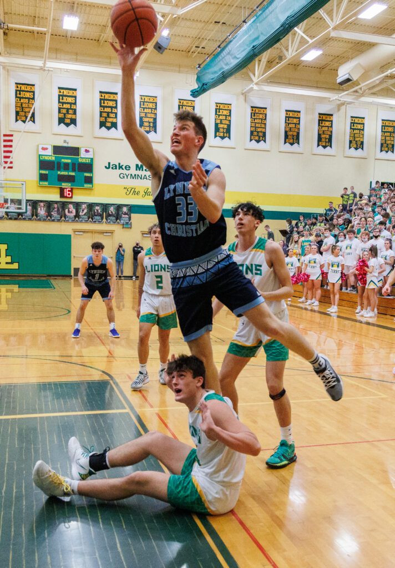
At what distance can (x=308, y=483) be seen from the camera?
3.35 meters

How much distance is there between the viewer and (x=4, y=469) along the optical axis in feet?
11.2

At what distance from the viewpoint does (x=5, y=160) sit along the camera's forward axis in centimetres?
2017

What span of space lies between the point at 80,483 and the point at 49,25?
635 inches

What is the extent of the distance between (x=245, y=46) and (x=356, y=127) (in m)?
13.9

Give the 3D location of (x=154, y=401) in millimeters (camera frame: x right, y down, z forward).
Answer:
(-432, 1180, 5125)

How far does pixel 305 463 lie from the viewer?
368 centimetres

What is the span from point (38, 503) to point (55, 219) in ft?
65.8

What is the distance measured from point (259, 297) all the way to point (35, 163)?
67.1 feet

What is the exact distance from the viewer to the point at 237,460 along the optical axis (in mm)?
2840

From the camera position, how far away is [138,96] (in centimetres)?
2203

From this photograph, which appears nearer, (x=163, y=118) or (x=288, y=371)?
(x=288, y=371)

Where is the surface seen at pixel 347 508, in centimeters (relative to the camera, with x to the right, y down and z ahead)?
(89, 133, 302)

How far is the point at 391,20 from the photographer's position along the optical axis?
61.4 feet

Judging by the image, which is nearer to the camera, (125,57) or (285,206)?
(125,57)

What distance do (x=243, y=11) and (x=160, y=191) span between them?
17.9 metres

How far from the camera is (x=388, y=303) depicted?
12930mm

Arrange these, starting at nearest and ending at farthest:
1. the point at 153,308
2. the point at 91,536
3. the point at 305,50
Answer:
the point at 91,536 < the point at 153,308 < the point at 305,50

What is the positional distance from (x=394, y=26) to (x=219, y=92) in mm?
7511

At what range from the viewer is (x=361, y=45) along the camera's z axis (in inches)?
834

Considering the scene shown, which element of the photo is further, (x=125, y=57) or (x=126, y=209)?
(x=126, y=209)

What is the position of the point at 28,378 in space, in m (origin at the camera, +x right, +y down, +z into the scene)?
(-1.96, 1.09, 5.89)

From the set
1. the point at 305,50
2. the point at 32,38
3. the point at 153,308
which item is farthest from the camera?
the point at 32,38
